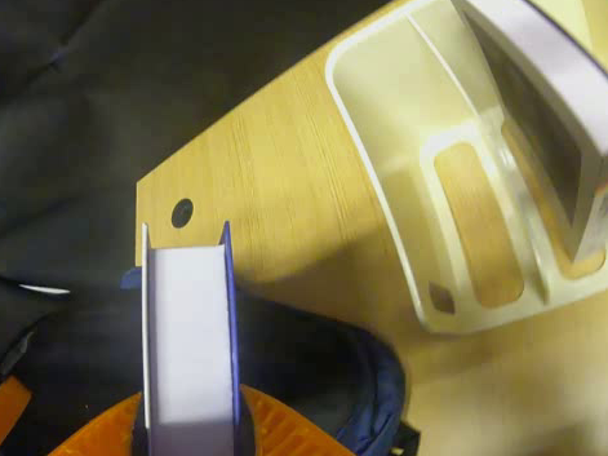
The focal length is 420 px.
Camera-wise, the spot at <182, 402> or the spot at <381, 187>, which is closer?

The spot at <182, 402> is in front.

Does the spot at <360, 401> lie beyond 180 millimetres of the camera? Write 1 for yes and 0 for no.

1

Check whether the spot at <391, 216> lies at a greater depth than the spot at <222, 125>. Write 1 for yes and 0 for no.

0

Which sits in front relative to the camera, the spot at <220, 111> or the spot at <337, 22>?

The spot at <337, 22>.

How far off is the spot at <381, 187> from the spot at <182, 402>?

Straight line: 214 millimetres.

